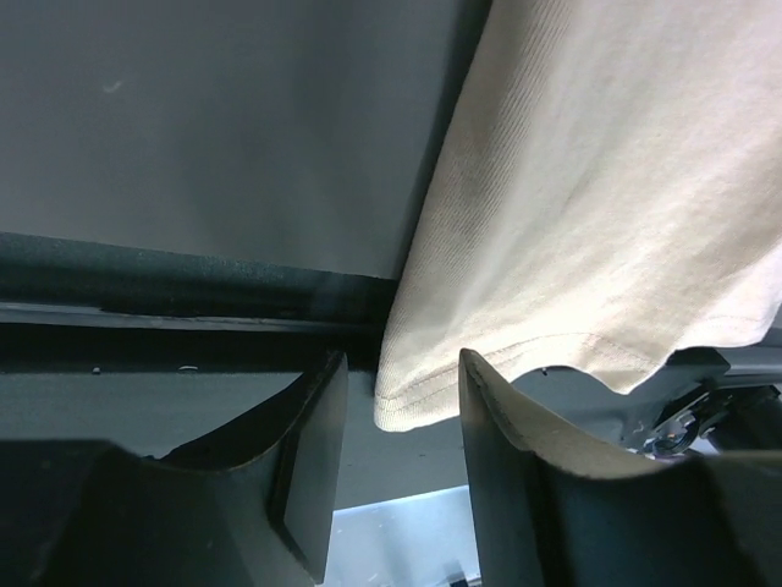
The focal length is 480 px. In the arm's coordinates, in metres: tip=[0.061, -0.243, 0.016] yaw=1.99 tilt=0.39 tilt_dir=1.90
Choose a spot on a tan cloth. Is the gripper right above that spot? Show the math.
Tan cloth: at (599, 235)
Where the gripper would land: (400, 355)
Offset right in the image ~ 0.067 m
Offset up in the image ~ 0.025 m
Image right, in the arm's axes = (cos(yaw), sin(yaw)) = (cos(1.99), sin(1.99)) = (-0.407, 0.913)
Image up, in the arm's axes = (-sin(yaw), cos(yaw)) = (-0.913, -0.407)
Move = offset right * image right + offset up * image up = 0.067 * (-0.407, 0.913) + 0.025 * (-0.913, -0.407) = (-0.050, 0.051) m
Target = tip + move = (0.061, -0.243) + (-0.050, 0.051) = (0.011, -0.192) m
Length of the move = sqrt((-0.050)**2 + 0.051**2) = 0.071 m
Lined up (within 0.02 m)? 0.071 >= 0.02, so no
